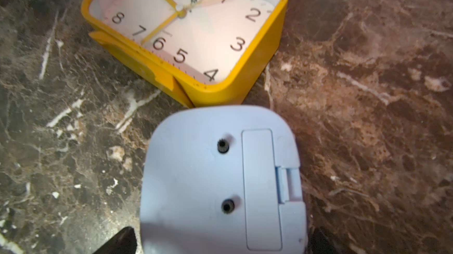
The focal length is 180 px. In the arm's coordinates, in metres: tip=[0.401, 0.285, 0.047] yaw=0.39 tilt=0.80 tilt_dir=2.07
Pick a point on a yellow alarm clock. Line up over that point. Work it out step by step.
Yellow alarm clock: pixel (188, 29)
Where the gripper would land: (223, 235)
Offset right in the picture ≈ -0.028 m
Offset up in the picture ≈ 0.136 m
Picture right, in the arm's axes = (cos(yaw), sin(yaw)) = (cos(0.39), sin(0.39)) = (0.925, 0.380)
Picture up, in the arm's axes = (-sin(yaw), cos(yaw)) = (-0.380, 0.925)
Move = offset right × picture right + offset up × picture up = -0.028 × (0.925, 0.380) + 0.136 × (-0.380, 0.925) = (-0.078, 0.115) m
Goal = tip + move = (0.401, 0.285) + (-0.078, 0.115) = (0.323, 0.400) m
Length of the move = √((-0.078)² + 0.115²) = 0.139 m
Already lined up (within 0.02 m)? 0.139 ≥ 0.02, so no
